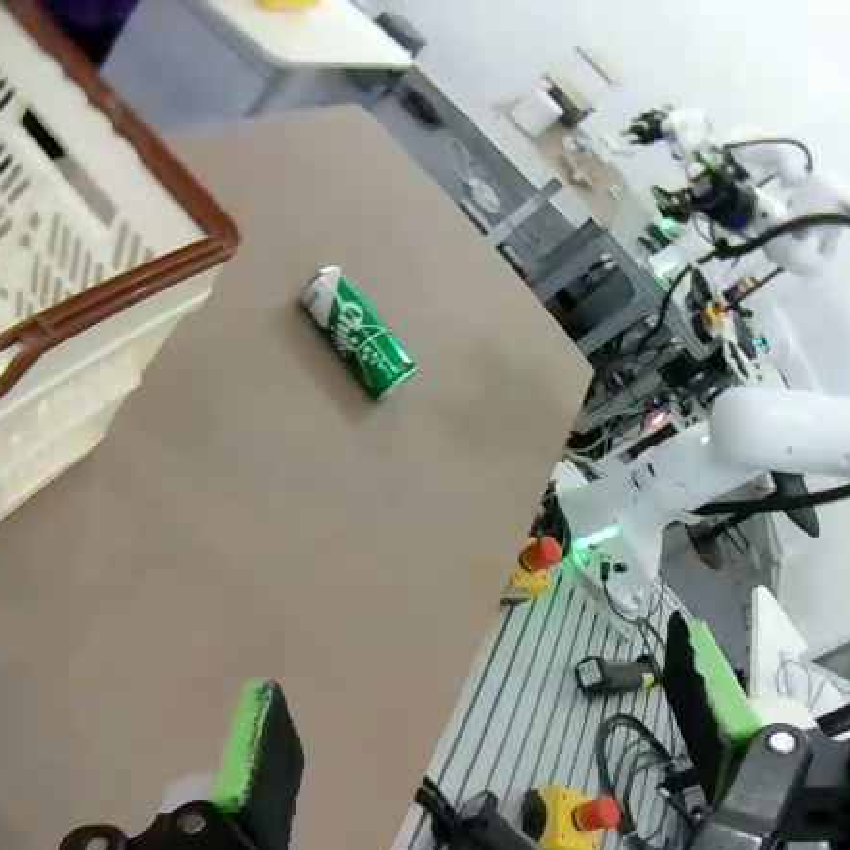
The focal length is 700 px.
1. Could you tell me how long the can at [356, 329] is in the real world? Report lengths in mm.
131
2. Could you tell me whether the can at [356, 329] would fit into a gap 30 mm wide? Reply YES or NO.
NO
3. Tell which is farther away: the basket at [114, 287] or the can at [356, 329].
can
